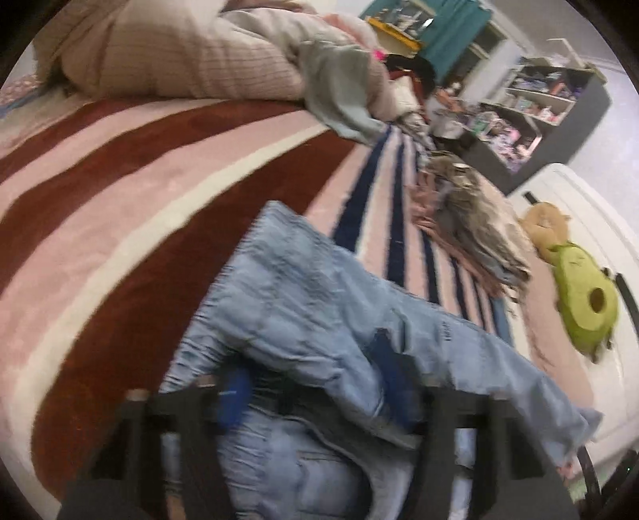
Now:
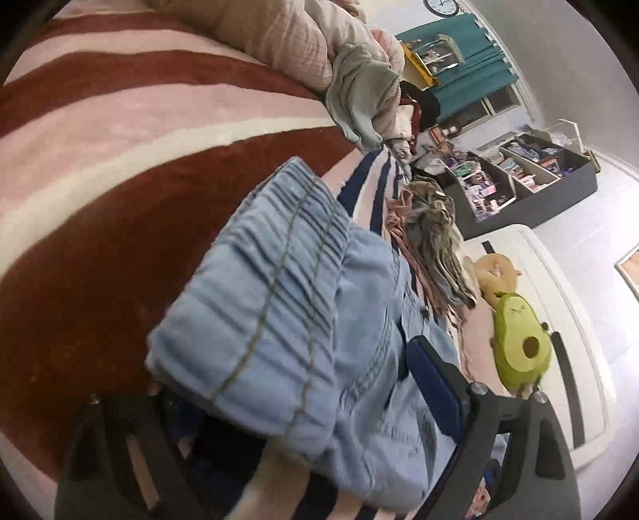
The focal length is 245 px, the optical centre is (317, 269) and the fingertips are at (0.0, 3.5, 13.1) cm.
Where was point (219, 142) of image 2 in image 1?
[174, 227]
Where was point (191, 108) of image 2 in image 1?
[136, 202]
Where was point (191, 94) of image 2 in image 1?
[133, 184]
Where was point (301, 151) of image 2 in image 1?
[282, 183]
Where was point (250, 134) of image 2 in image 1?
[209, 197]
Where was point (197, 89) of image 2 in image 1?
[139, 175]
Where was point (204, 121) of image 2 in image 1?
[153, 210]
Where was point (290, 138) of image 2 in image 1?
[264, 175]
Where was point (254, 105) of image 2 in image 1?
[211, 157]
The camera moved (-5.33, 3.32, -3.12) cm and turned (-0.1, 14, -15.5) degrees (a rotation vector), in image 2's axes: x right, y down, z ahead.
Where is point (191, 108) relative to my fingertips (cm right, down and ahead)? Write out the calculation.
Same point in image 1: (136, 202)
Lens distortion: too large to triangulate
Estimated depth ≈ 14.1 cm
Right of the camera ≈ -9.7 cm
Down from the camera ≈ -12.4 cm
From the fingertips = (right, down, depth) - fingertips = (-9.7, -12.4, 14.1) - (0.0, 3.5, 13.1) = (-9.7, -15.9, 1.0) cm
Would closing now pinch that exact spot? no
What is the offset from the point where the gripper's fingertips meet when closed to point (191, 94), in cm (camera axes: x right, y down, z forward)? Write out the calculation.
Same point in image 1: (133, 184)
Lens distortion: too large to triangulate
Estimated depth ≈ 14.5 cm
Right of the camera ≈ -10.5 cm
Down from the camera ≈ -14.6 cm
From the fingertips = (right, down, depth) - fingertips = (-10.5, -14.6, 14.5) - (0.0, 3.5, 13.1) = (-10.5, -18.1, 1.4) cm
Would closing now pinch that exact spot? no
